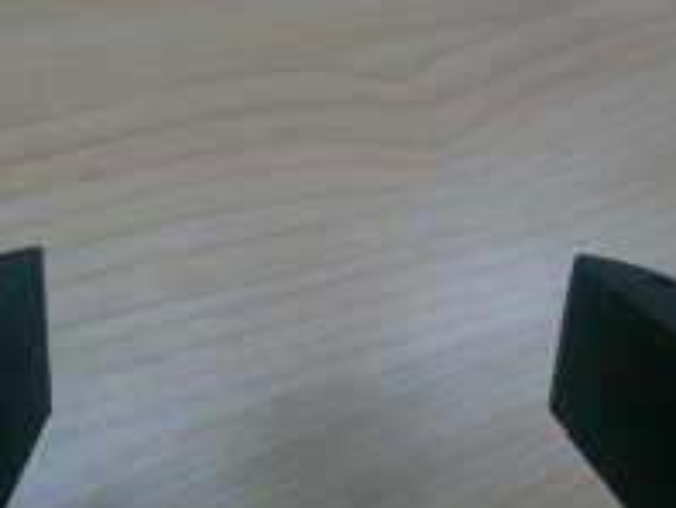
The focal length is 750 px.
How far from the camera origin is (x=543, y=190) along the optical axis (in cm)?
17.5

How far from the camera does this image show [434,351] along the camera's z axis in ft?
0.463

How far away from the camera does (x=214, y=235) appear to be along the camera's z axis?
0.490 ft

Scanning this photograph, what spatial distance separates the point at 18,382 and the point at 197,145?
0.298ft

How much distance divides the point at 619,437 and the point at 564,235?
80 mm

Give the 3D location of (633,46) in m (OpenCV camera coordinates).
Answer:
(0.081, -0.058, 0.219)

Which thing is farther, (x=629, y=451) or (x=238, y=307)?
(x=238, y=307)

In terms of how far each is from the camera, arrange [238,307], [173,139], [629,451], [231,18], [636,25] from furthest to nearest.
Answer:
[636,25], [231,18], [173,139], [238,307], [629,451]

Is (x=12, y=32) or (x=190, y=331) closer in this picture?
(x=190, y=331)

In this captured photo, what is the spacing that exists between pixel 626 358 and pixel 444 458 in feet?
0.151

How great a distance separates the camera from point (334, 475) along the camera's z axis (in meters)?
0.122

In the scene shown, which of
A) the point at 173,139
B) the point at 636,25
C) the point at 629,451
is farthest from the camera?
the point at 636,25

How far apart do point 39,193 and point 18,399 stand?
0.075m

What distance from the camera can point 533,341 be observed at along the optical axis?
0.147 meters

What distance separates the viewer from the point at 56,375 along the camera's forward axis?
0.404 feet

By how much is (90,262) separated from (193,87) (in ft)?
0.191

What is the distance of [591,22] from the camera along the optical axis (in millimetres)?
225

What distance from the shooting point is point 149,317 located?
0.134 m

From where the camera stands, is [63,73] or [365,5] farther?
[365,5]

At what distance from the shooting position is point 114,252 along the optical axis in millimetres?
142

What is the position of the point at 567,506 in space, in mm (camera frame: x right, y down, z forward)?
(36, 40, 127)

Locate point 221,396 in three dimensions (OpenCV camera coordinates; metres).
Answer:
(-0.020, 0.024, 0.127)
